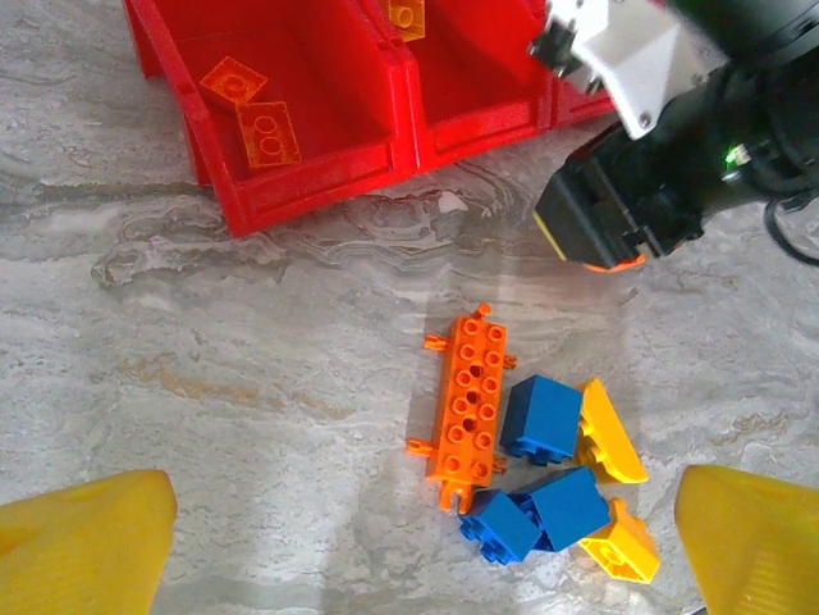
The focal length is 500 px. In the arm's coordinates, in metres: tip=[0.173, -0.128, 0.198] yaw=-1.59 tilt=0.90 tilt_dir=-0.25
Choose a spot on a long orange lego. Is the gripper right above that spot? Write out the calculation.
Long orange lego: at (462, 461)
Where the gripper would land: (323, 519)
Offset right in the picture ≈ 0.069 m
Offset up in the picture ≈ 0.029 m
Picture right, in the arm's axes = (cos(yaw), sin(yaw)) = (cos(-1.59), sin(-1.59)) = (-0.019, -1.000)
Picture up, in the arm's axes = (-sin(yaw), cos(yaw)) = (1.000, -0.019)
Move = offset right * picture right + offset up * picture up = 0.069 * (-0.019, -1.000) + 0.029 * (1.000, -0.019) = (0.028, -0.070) m
Target = tip + move = (0.173, -0.128) + (0.028, -0.070) = (0.201, -0.198) m
Distance to move = sqrt(0.028^2 + (-0.070)^2) = 0.075 m
Lined up (within 0.02 m)? 0.075 >= 0.02, so no
